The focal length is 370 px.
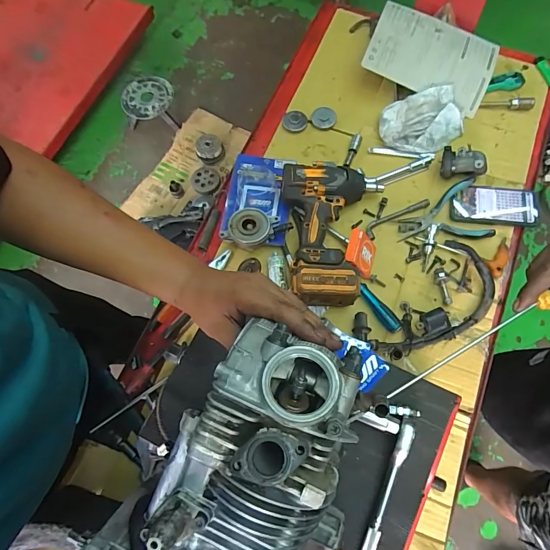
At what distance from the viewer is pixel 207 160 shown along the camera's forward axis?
165.6 centimetres

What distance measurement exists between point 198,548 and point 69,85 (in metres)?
2.105

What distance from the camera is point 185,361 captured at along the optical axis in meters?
0.516

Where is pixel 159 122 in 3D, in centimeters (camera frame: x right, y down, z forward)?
(-49.6, -65.9, 167.0)

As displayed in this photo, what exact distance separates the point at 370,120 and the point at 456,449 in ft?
2.223

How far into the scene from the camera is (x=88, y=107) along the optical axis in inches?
73.00

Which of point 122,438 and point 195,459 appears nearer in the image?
point 195,459

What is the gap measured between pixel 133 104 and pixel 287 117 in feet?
3.715

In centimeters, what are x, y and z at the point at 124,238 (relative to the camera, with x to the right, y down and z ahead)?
(-15.2, -3.6, 38.9)

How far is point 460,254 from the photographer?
68.2 centimetres

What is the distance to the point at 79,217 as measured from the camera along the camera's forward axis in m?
0.380

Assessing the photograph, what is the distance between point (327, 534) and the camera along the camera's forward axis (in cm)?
36.0

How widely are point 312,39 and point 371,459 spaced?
3.150 ft

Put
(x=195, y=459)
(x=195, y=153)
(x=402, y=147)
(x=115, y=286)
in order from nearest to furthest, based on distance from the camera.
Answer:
1. (x=195, y=459)
2. (x=402, y=147)
3. (x=115, y=286)
4. (x=195, y=153)

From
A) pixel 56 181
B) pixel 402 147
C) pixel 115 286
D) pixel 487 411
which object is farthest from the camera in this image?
pixel 115 286

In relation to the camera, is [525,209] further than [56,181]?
Yes

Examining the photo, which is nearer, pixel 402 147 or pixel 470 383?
pixel 470 383

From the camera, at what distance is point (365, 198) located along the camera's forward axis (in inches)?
29.23

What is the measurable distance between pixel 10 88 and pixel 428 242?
192.3 centimetres

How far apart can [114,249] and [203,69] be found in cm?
189.8

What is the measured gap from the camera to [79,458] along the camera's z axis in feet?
2.013

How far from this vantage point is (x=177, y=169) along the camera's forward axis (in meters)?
1.686

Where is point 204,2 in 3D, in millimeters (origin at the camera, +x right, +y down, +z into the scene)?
(-385, -1516, 2160)
